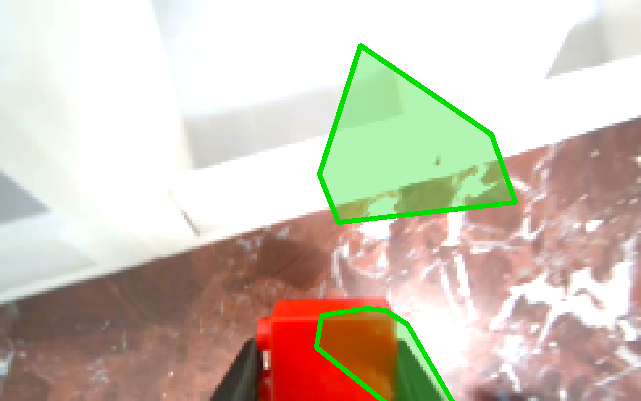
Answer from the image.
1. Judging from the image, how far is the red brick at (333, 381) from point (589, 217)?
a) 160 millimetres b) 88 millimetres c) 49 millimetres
a
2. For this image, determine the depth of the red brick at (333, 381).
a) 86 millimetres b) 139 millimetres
a
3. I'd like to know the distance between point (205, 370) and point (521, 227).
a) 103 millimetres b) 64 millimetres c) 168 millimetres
c
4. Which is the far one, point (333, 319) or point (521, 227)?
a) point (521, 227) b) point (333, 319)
a
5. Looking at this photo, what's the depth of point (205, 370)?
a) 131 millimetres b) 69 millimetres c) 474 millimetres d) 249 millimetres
a
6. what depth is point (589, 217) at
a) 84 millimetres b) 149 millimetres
b
